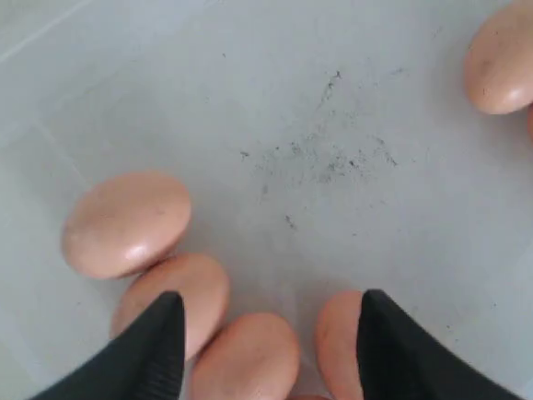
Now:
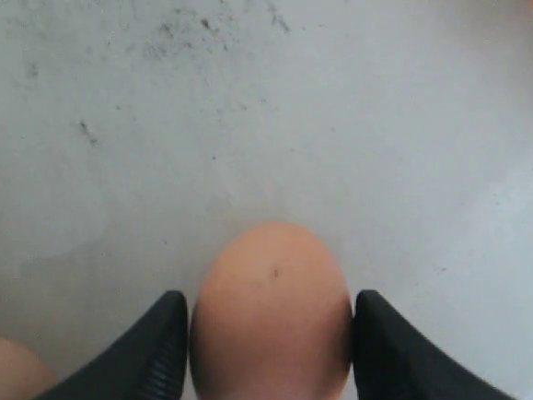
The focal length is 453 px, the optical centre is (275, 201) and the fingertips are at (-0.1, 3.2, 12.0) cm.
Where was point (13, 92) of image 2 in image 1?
[255, 201]
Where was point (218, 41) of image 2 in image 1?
[358, 171]
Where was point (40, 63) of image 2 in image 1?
[269, 186]
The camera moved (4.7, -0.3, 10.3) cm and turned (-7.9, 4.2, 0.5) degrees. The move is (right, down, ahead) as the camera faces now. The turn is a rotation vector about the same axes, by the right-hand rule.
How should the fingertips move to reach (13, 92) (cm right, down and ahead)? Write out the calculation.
In image 1: (255, 201)
Lens distortion: small
Without the rotation = (255, 201) rotated by (7.9, -4.2, -0.5) degrees = (221, 138)
Shift in x = 221 - 13 = 208 px
Pixels from centre = 221 - 275 = -54 px
Depth = (focal length · move right - pixels from centre · move ahead) / shift = (453 · 4.7 - (-54) · 10.3) / 208 = (2129.1 - (-556.2)) / 208 = 2685.3 / 208 = 12.9 cm
Right of the camera = (x - centre x) · depth / focal length = (13 - 275) · 12.9 / 453 = -7.5 cm
Down from the camera = (y - centre y) · depth / focal length = (92 - 201) · 12.9 / 453 = -3.1 cm
From the fingertips = (right, down, depth) - fingertips = (-7.5, -3.1, 12.9) - (-0.1, 3.2, 12.0) = (-7.4, -6.3, 0.9) cm
Is that point where the fingertips would close? no
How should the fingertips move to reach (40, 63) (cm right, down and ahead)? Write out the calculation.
In image 1: (269, 186)
Lens distortion: small
Without the rotation = (269, 186) rotated by (7.9, -4.2, -0.5) degrees = (235, 123)
Shift in x = 235 - 40 = 195 px
Pixels from centre = 235 - 275 = -40 px
Depth = (focal length · move right - pixels from centre · move ahead) / shift = (453 · 4.7 - (-40) · 10.3) / 195 = (2129.1 - (-412)) / 195 = 2541.1 / 195 = 13.0 cm
Right of the camera = (x - centre x) · depth / focal length = (40 - 275) · 13.0 / 453 = -6.7 cm
Down from the camera = (y - centre y) · depth / focal length = (63 - 201) · 13.0 / 453 = -4.0 cm
From the fingertips = (right, down, depth) - fingertips = (-6.7, -4.0, 13.0) - (-0.1, 3.2, 12.0) = (-6.6, -7.2, 1.0) cm
Is that point where the fingertips would close? no
